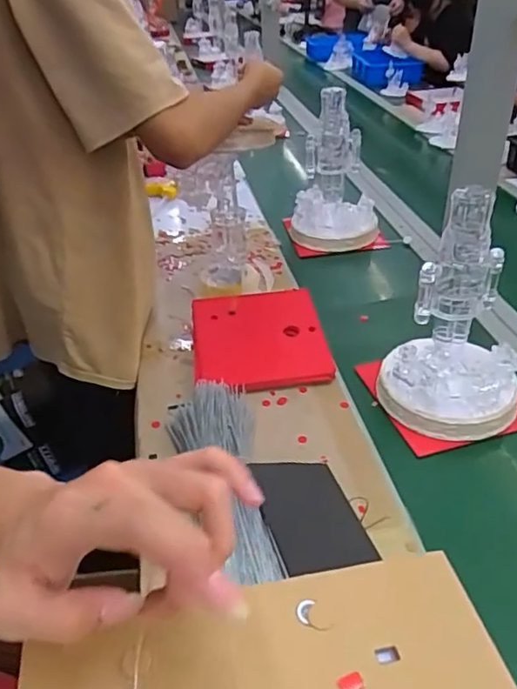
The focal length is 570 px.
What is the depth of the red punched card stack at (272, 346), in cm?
100.1
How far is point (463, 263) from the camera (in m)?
0.765
